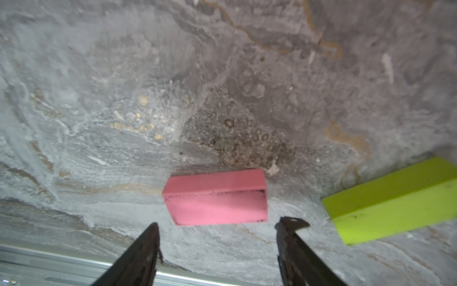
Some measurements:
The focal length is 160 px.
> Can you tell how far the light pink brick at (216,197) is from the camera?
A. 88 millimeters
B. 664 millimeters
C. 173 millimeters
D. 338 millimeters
A
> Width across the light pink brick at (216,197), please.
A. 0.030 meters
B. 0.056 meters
A
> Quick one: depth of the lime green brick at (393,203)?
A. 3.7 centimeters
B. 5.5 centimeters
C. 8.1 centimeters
C
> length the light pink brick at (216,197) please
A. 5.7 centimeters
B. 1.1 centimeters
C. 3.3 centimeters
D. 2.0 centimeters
A
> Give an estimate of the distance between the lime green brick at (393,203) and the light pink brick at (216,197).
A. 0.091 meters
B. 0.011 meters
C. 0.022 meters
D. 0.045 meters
A
